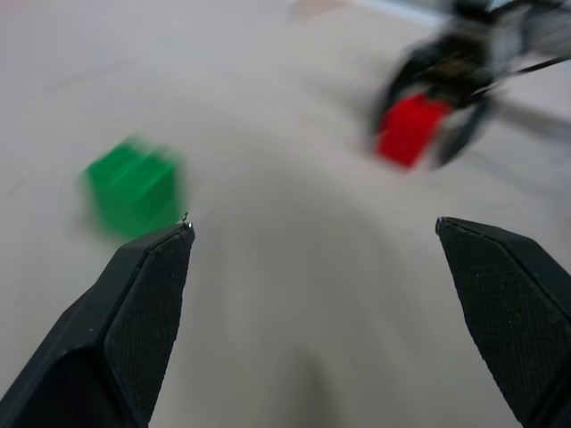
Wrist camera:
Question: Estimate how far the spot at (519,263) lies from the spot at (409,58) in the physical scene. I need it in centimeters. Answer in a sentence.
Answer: The spot at (409,58) and the spot at (519,263) are 27.1cm apart.

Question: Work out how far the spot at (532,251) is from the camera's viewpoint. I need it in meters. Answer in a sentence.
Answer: Along the camera's viewing axis, the spot at (532,251) is 0.072m out.

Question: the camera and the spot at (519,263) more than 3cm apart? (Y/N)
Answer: Y.

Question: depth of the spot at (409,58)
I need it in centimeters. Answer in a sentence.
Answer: The spot at (409,58) lies at roughly 29.3cm from the camera.

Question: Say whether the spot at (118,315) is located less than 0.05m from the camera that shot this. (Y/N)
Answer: N.

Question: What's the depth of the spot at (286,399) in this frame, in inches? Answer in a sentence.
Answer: In camera coordinates, the spot at (286,399) has a depth of 5.3in.

